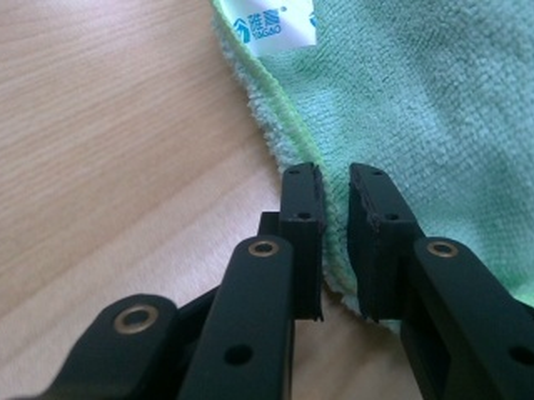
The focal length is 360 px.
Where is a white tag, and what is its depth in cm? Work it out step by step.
Location: (272, 24)
Endpoints: (232, 28), (314, 28)
Span in pixels = 314 - 232 = 82 px
Physical span ≈ 3.0 cm
Depth = focal length × physical span / span in pixels = 360 × 3.0 / 82 = 13.2 cm
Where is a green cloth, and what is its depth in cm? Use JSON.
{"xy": [491, 97], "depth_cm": 10.5}
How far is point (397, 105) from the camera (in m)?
0.11
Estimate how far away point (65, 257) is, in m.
0.10
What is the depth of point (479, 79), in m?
0.10
